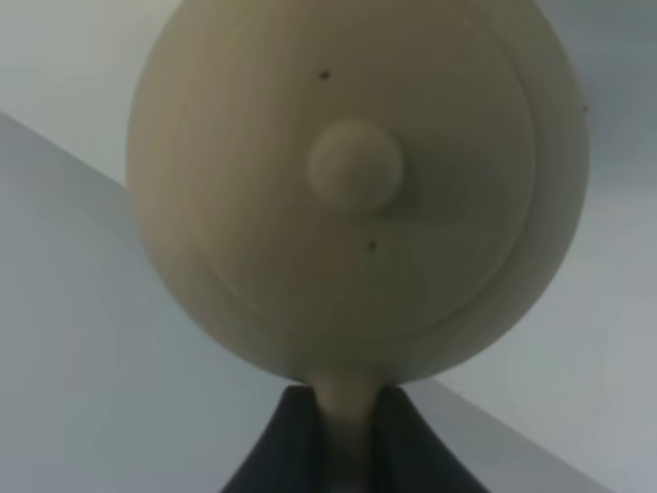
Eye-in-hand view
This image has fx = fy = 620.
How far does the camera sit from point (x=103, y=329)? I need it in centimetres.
31.9 centimetres
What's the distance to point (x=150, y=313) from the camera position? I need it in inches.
12.9 inches
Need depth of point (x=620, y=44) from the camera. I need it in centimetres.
17.9 centimetres
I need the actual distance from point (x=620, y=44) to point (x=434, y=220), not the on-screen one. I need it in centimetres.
11.5 centimetres
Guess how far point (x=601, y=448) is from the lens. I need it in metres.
0.317 metres
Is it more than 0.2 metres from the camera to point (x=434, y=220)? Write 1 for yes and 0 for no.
0
